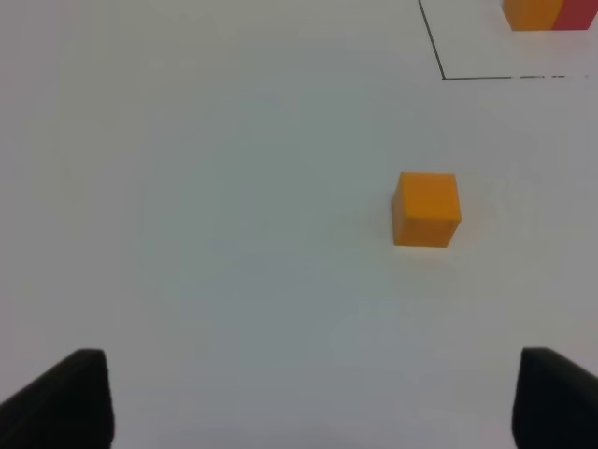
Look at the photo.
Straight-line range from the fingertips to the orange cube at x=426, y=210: 25.7 centimetres.
